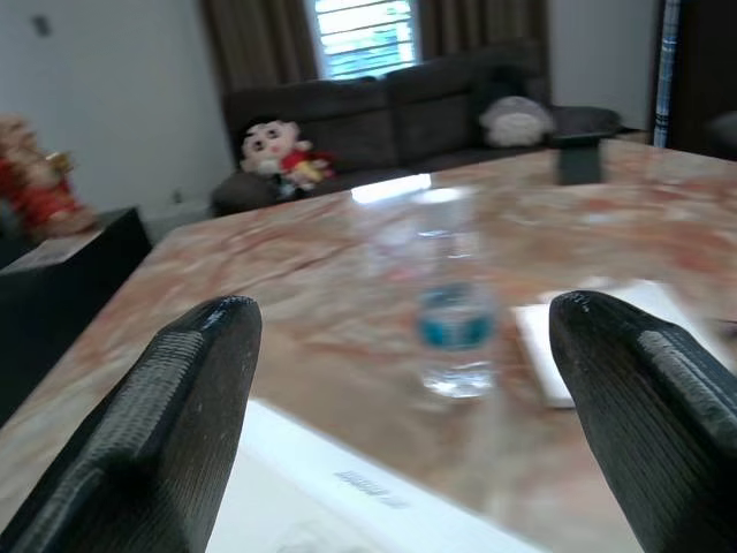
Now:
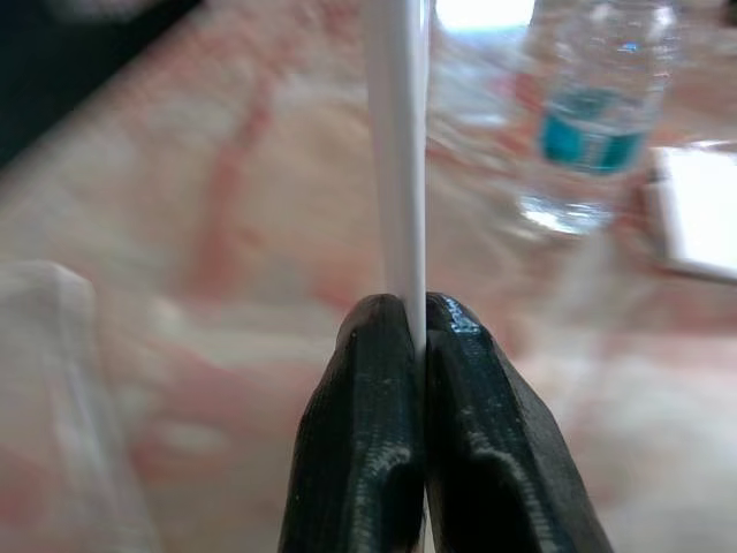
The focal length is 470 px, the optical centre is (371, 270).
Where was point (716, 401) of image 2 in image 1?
[611, 520]
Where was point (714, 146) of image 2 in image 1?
hidden
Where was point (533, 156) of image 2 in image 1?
[418, 344]
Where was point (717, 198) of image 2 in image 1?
hidden
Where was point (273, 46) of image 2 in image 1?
[203, 283]
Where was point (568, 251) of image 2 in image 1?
[471, 413]
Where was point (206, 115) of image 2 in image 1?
hidden
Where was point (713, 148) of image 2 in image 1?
hidden
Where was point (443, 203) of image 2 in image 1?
[363, 395]
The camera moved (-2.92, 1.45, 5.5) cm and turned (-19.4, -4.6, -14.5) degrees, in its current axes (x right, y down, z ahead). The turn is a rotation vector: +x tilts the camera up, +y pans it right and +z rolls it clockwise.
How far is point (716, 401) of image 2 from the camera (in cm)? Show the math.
Same point in image 1: (611, 520)
Lens distortion: small
With the camera's turn undone = (611, 520) rotated by (19.4, 4.6, 14.5) degrees = (580, 398)
Shift in x = 580 - 716 = -136 px
Pixels from centre = 580 - 371 = 209 px
Depth = (focal length * move right - pixels from centre * move ahead) / shift = (470 * (-2.92) - 209 * 5.5) / (-136) = (-1372.4 - 1149.5) / (-136) = -2521.9 / (-136) = 18.5 cm
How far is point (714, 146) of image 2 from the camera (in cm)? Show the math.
Same point in image 1: hidden, so can't triangulate
Depth ~ 28.0 cm
